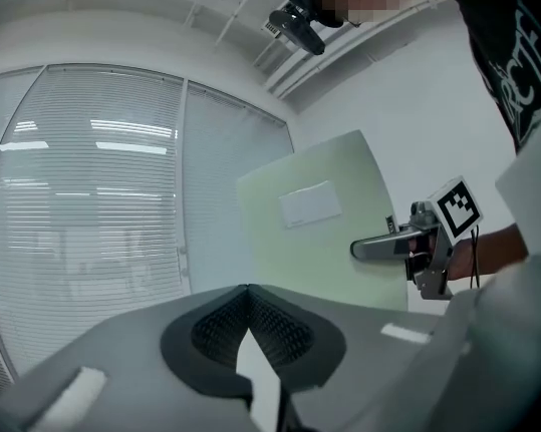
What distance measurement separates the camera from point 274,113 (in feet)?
4.774

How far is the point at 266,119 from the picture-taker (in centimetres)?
135.4

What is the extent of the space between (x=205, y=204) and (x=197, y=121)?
58.0 cm

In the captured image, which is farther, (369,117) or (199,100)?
(369,117)

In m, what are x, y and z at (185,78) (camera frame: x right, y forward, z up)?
(-0.625, 0.800, 1.065)

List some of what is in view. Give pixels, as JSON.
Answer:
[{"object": "board", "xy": [325, 228]}]

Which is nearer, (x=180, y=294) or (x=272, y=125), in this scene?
(x=180, y=294)

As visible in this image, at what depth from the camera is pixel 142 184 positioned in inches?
21.51

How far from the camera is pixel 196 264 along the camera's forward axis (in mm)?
659

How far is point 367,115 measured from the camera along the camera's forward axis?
1.283 metres

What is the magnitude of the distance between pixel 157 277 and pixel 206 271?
23.4 centimetres

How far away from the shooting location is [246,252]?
871 millimetres

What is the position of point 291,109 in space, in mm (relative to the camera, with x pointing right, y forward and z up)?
(310, 1783, 1421)

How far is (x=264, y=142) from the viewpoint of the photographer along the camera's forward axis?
1227 mm

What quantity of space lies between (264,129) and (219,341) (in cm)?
149.4

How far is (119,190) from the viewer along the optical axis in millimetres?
472

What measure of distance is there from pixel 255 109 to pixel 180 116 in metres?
0.804

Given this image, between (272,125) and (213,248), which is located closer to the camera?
(213,248)
